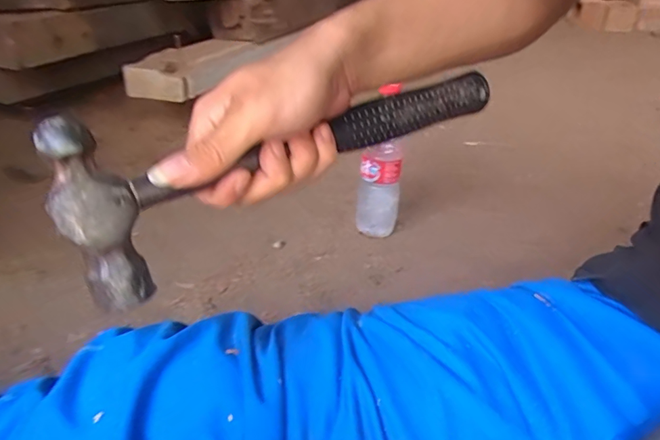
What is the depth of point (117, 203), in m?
0.281
